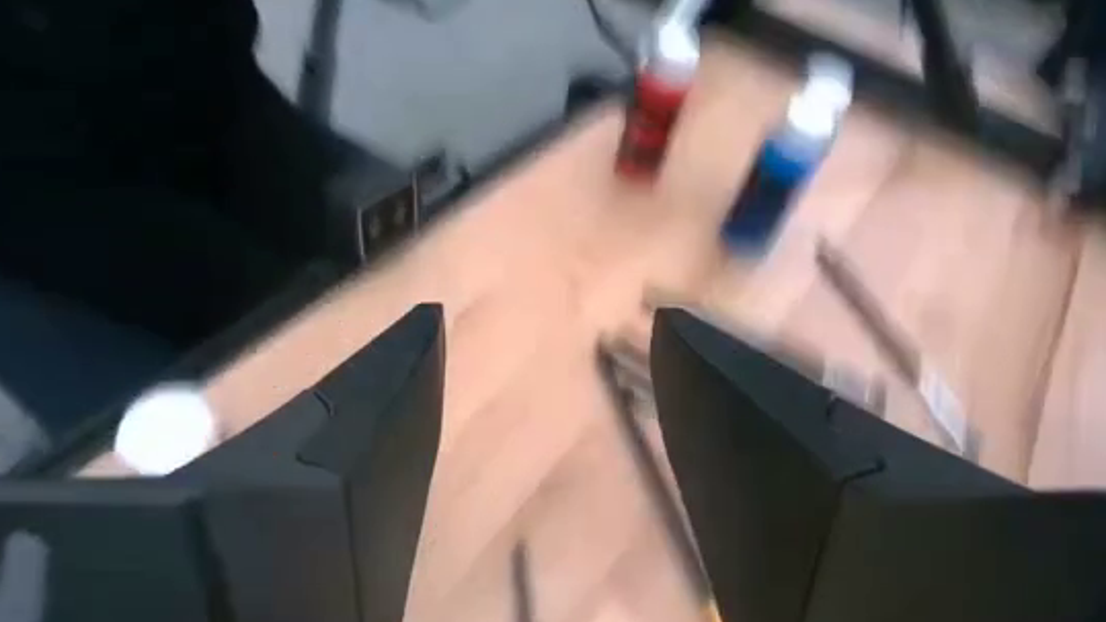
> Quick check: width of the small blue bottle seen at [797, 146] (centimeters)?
3.1 cm
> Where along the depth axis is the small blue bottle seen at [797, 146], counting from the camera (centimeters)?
37.2 cm
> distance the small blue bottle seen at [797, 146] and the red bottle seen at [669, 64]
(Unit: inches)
3.5 in
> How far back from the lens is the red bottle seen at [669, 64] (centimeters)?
39.9 cm
